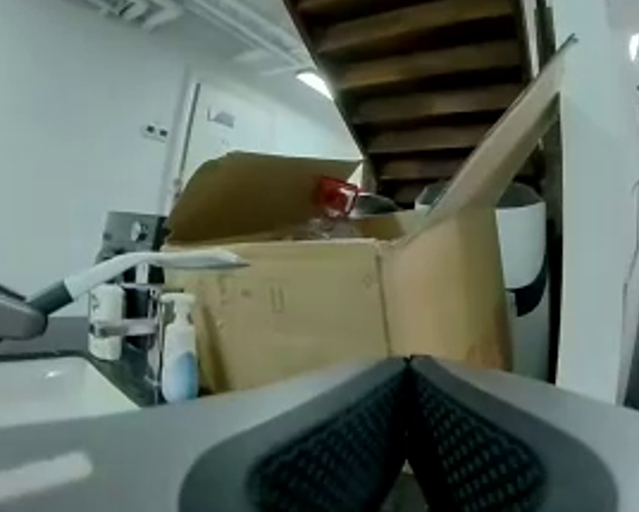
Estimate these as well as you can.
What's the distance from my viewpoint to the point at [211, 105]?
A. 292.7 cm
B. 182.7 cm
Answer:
A
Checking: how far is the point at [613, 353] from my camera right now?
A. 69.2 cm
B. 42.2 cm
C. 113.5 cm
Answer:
B
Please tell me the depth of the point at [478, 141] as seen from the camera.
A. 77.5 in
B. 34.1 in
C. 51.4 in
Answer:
A
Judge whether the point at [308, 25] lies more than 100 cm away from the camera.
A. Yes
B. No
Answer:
A
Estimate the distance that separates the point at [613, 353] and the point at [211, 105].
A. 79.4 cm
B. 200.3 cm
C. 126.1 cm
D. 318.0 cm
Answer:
D
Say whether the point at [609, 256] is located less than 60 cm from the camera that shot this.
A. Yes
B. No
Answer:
A
